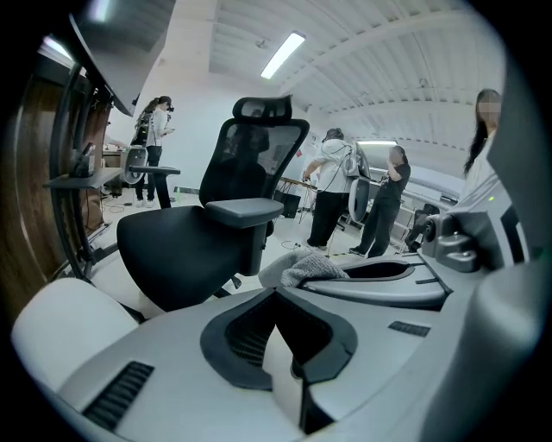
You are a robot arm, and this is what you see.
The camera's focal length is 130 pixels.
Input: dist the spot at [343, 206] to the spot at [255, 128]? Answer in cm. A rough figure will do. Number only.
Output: 140
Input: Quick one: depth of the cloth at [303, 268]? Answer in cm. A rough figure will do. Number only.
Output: 11
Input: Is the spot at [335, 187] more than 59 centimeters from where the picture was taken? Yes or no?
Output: yes
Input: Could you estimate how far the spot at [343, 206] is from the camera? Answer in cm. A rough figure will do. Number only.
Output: 155
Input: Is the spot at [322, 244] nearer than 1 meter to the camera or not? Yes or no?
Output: no
